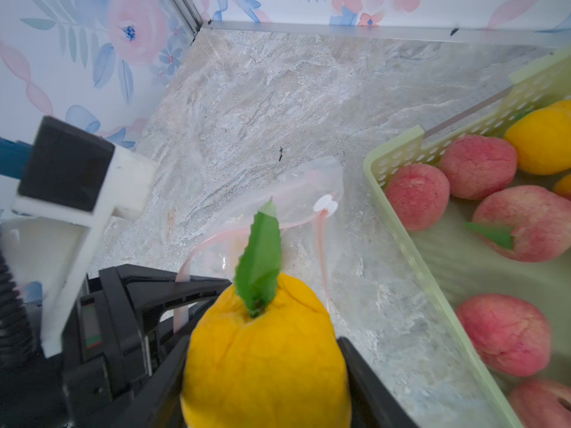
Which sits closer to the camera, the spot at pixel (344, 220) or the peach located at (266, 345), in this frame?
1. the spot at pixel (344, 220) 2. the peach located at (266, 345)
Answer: 2
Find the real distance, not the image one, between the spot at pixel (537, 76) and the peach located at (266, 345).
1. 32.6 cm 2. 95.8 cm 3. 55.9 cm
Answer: 1
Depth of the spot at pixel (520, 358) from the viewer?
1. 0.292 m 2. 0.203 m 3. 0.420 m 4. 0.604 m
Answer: 2
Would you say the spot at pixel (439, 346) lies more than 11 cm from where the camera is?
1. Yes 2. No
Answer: 1
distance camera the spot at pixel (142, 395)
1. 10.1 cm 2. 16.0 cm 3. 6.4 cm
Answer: 3
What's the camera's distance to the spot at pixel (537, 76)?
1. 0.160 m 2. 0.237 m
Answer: 2
